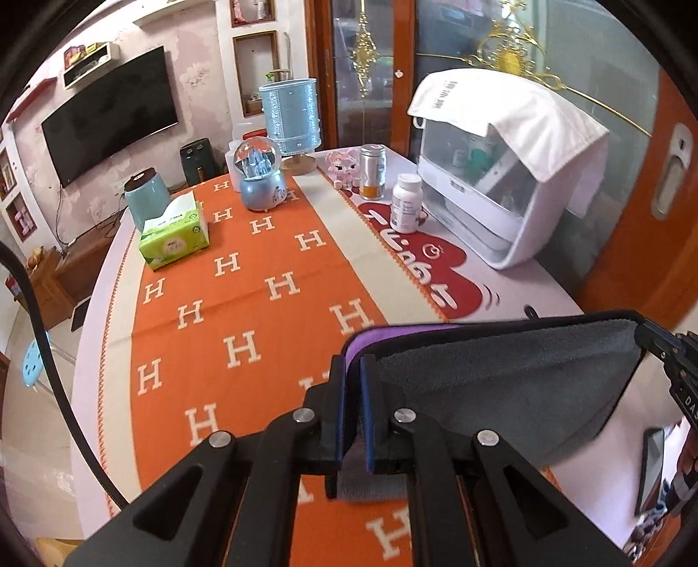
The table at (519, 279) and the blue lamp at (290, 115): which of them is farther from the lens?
That's the blue lamp.
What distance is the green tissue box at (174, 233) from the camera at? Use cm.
That's 39.7 centimeters.
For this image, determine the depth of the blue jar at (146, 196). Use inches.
17.6 inches, roughly.
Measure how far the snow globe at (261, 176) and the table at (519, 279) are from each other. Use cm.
Estimated: 51.4 centimeters.
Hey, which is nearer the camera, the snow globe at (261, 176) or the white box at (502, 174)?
Closer: the white box
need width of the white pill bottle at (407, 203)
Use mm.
About 52 millimeters, judging by the image.
